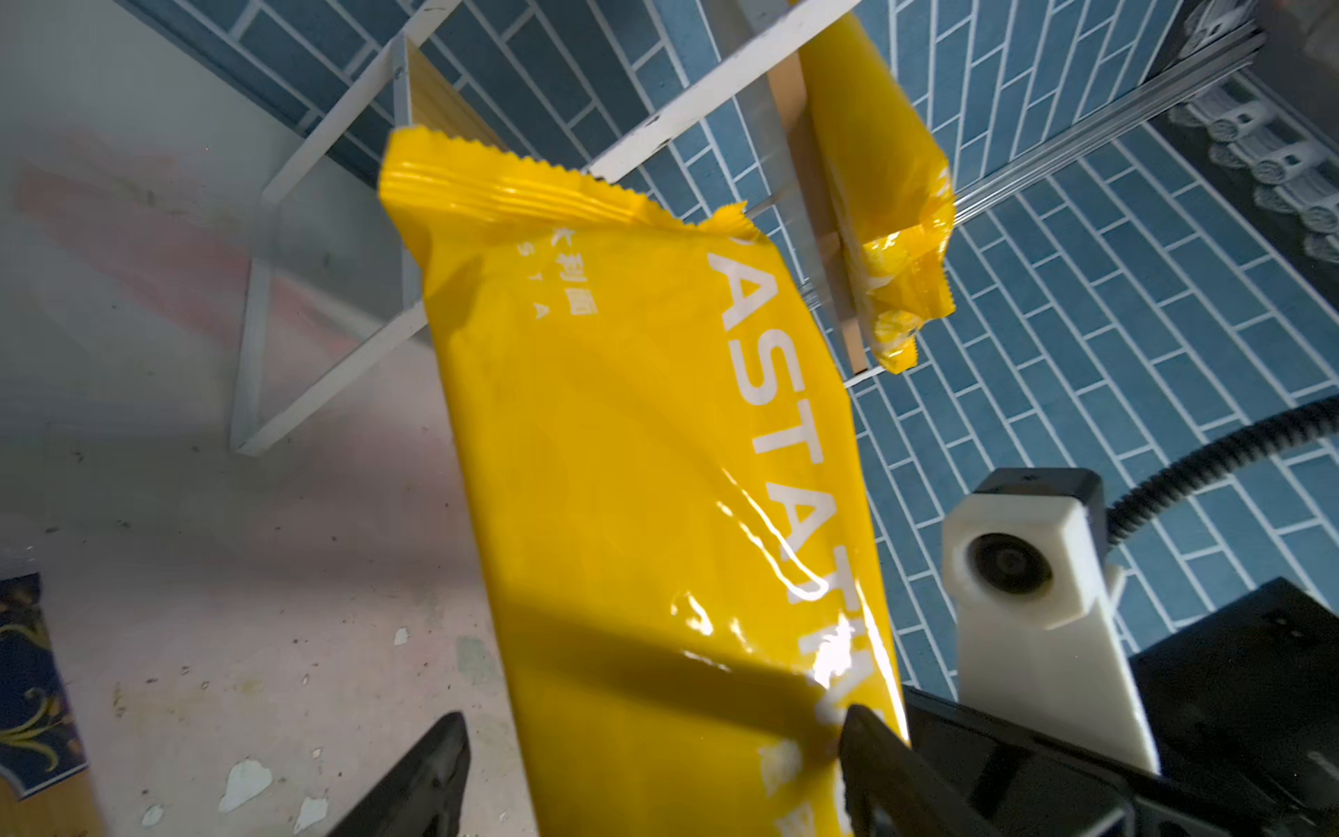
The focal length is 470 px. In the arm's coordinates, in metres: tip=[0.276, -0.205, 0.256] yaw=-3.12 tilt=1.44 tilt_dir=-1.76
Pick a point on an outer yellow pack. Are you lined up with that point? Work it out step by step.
Outer yellow pack: at (648, 402)
Going straight down, the gripper lands at: (647, 730)
Offset right in the image ≈ -0.038 m
Offset up in the image ≈ 0.041 m
Image right, in the arm's axes = (cos(yaw), sin(yaw)) = (cos(-3.12), sin(-3.12)) = (-1.000, -0.022)
Image up, in the arm's axes = (-sin(yaw), cos(yaw)) = (0.022, -1.000)
Move = offset right · image right + offset up · image up = -0.038 · (-1.000, -0.022) + 0.041 · (0.022, -1.000) = (0.039, -0.040) m
Goal = tip + move = (0.276, -0.205) + (0.039, -0.040) = (0.315, -0.245) m
Length of the move = √(0.039² + (-0.040)²) = 0.056 m
Lined up (within 0.02 m)? 0.056 ≥ 0.02, so no
